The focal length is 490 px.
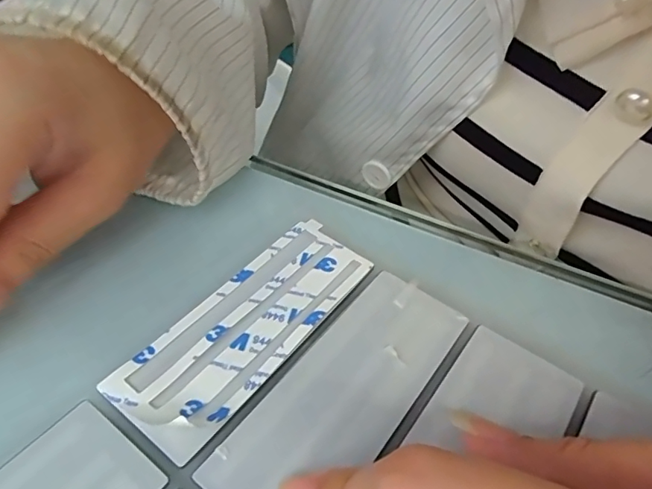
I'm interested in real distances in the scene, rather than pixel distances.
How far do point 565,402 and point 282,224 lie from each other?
0.12 metres

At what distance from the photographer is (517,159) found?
0.21 metres

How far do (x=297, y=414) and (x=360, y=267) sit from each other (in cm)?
6.1

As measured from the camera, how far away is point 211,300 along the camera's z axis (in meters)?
0.17

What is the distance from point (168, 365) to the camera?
0.15m

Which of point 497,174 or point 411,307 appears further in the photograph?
point 497,174

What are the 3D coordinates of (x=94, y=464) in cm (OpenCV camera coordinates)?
(-6.0, 5.7, 12.8)

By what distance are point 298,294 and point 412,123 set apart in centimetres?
11.0

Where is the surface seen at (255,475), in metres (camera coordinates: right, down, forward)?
(-0.019, 0.060, 0.129)

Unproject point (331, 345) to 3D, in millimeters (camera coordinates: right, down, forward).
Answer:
(2, 33, 159)

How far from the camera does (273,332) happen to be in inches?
6.32

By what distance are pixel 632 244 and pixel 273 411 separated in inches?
6.45

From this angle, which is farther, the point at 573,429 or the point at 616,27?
the point at 616,27

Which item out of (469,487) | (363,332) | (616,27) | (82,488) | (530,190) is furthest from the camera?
(530,190)

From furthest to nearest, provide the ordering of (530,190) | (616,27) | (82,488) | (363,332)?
(530,190) → (616,27) → (363,332) → (82,488)

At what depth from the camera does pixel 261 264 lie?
180 mm

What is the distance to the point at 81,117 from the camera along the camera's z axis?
0.499 feet

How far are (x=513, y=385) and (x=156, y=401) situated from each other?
10.6cm

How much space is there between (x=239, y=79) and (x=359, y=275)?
0.12m

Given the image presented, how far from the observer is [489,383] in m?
0.15

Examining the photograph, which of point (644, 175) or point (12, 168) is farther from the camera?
point (644, 175)

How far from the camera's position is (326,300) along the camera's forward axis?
0.17 meters

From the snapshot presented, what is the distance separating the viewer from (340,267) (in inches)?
7.14
